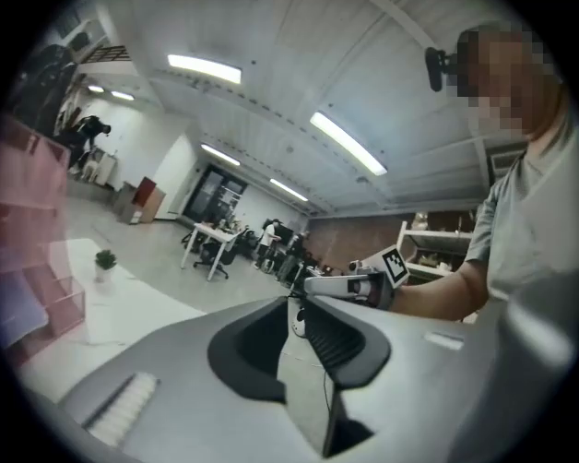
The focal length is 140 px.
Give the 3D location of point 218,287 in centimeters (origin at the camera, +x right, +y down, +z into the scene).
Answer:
(-112.1, 89.1, 199.7)

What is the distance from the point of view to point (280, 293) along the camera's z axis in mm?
3012

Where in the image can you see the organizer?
(29,208)

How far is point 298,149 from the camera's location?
2.591 meters

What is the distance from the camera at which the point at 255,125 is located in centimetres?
232.6

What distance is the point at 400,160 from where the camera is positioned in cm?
163.2

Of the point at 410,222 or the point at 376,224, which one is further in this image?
the point at 376,224

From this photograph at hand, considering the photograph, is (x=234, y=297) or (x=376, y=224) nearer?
(x=234, y=297)

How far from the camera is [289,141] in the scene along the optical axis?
2.446 meters

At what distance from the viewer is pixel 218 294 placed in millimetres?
1802

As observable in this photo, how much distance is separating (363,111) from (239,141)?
2957 millimetres

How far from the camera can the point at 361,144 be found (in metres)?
1.413

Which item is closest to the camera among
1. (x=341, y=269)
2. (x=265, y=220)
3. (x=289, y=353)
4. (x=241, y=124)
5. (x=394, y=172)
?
(x=289, y=353)

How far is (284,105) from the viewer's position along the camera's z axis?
1.662 metres

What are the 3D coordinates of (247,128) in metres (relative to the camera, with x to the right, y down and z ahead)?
(-0.892, -2.176, 2.478)

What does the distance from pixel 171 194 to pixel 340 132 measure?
452.3cm

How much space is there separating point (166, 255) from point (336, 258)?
12.125 feet

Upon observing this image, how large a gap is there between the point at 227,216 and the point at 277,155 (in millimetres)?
1941
